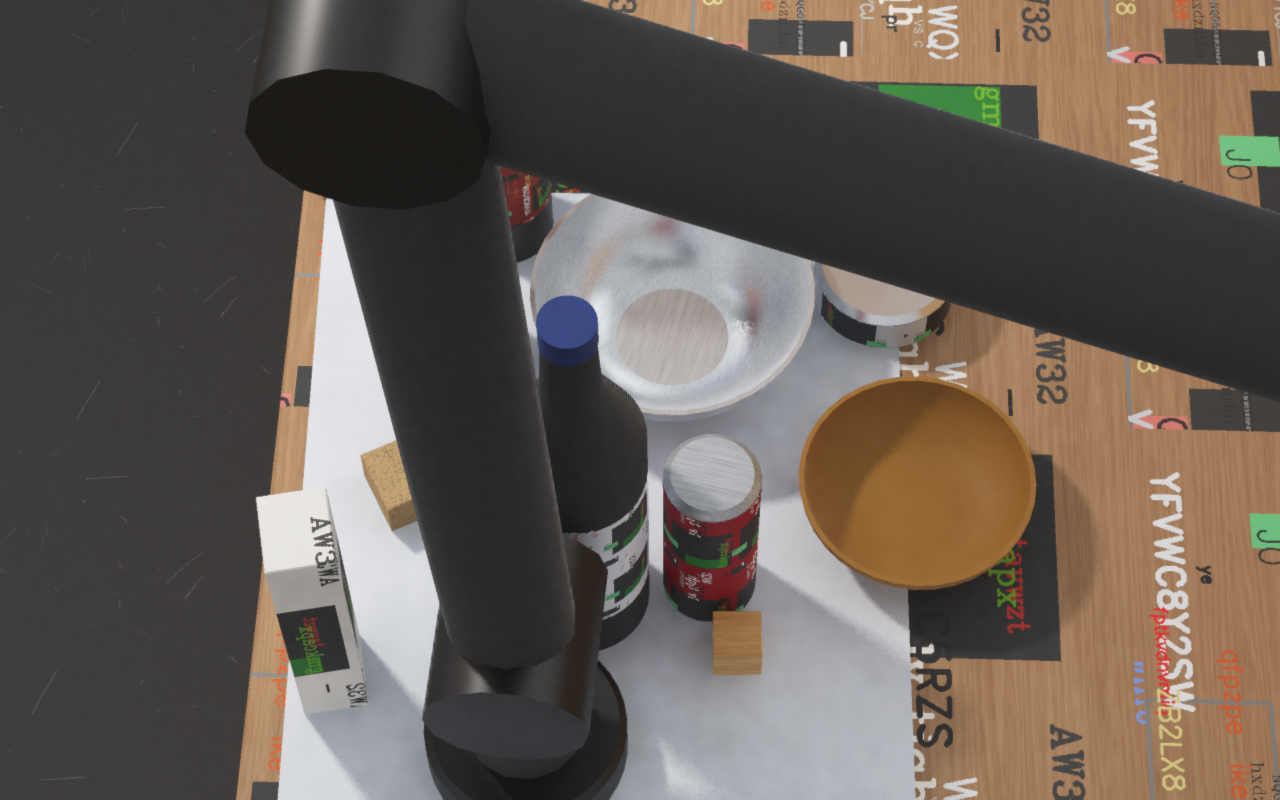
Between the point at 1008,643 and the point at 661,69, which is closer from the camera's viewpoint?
the point at 661,69

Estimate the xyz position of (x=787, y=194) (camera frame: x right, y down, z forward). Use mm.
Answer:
(51, -71, 981)

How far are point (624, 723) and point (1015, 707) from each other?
0.223 m

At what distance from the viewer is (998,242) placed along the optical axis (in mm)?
981

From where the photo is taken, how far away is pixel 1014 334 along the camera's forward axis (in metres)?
1.706

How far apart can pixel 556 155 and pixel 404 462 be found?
30.2cm

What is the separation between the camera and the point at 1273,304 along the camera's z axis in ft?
3.222

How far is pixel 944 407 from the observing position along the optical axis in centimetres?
165.4

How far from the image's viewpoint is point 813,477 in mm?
1632

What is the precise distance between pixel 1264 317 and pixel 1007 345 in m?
0.719

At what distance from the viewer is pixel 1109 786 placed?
1562 mm

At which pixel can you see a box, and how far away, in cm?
(312, 599), 146.1 cm

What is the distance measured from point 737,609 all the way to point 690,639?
0.032m

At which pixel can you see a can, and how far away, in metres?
(710, 525), 1.501 metres

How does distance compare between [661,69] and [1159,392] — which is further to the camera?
[1159,392]

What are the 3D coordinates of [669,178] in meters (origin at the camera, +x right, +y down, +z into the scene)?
(0.010, -0.077, 0.984)

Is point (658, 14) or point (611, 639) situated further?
point (658, 14)

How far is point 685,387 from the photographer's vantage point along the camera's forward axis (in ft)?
5.518

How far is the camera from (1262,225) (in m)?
0.992
